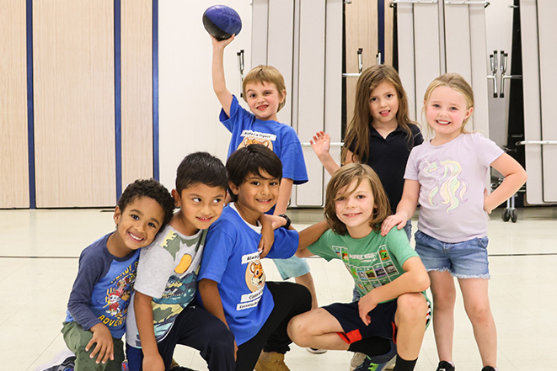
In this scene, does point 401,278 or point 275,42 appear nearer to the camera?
point 401,278

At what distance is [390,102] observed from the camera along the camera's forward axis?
7.56 ft

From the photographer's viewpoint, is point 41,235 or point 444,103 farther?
point 41,235

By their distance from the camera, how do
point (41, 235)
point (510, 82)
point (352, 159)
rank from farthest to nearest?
point (510, 82) → point (41, 235) → point (352, 159)

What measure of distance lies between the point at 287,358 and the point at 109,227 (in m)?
3.23

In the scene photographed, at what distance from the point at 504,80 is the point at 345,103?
5.11 ft

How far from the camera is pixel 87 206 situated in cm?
637

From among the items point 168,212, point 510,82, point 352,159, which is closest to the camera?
point 168,212

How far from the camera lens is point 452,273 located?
7.16 ft

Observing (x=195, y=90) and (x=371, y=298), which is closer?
(x=371, y=298)

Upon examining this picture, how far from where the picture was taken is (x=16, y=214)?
6.05 m

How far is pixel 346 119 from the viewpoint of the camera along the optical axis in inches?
231

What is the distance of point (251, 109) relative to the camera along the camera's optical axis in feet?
8.44

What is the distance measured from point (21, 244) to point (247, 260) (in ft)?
10.4

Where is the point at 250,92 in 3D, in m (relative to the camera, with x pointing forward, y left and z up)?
(2.54, 0.11, 0.37)

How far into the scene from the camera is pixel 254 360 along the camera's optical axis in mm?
2028

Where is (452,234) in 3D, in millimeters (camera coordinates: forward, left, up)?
(2113, -576, -159)

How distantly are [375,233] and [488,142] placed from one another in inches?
19.0

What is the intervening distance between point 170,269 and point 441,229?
908 millimetres

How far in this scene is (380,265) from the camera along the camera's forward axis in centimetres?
205

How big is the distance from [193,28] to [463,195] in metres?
4.53

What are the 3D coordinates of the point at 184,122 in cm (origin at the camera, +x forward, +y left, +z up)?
(617, 91, 62)

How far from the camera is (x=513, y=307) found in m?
3.10
